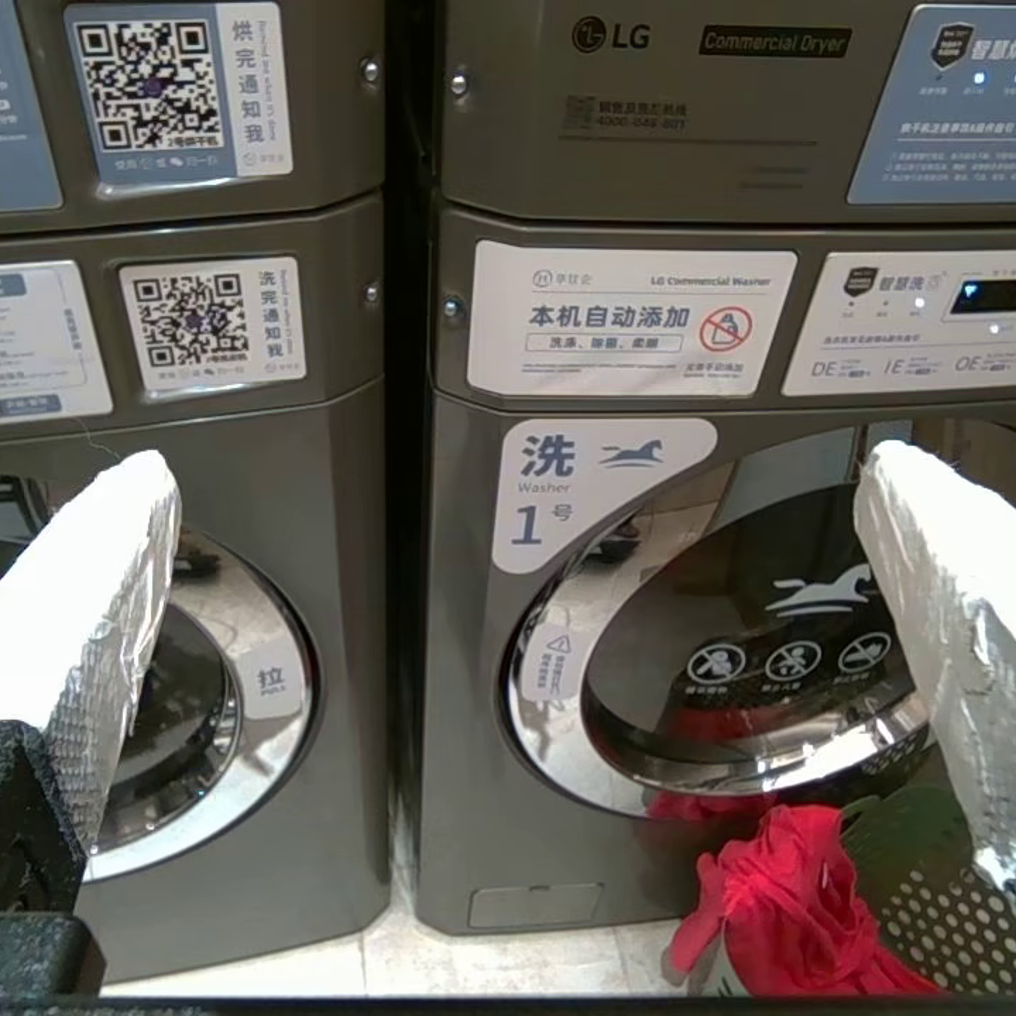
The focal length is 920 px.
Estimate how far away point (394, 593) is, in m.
0.802
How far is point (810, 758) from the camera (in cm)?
95.2
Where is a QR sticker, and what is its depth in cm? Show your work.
Position in the image: (212, 308)
Opposite edges: (133, 331), (300, 314)
Size in the image = √((300 − 133)² + (331 − 314)²) = 168 px
Real size ≈ 9.8 cm
Depth = focal length × real size / size in the image = 920 × 9.8 / 168 = 53.7 cm
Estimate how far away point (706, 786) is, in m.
0.959
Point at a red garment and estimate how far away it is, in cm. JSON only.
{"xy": [789, 915], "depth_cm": 93.8}
